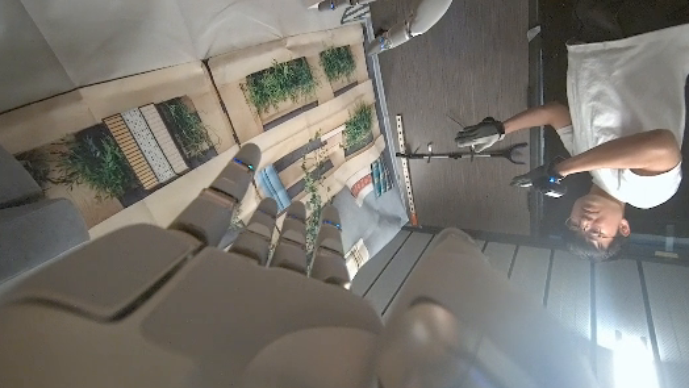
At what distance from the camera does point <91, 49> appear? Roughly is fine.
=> Approx. 456 mm
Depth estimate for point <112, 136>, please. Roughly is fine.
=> Approx. 470 mm
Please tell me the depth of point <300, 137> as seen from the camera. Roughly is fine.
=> Approx. 843 mm
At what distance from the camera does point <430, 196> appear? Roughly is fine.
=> Approx. 2489 mm
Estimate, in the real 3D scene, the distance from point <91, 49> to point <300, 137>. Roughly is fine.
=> Approx. 480 mm
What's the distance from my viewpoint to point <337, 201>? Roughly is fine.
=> Approx. 957 mm
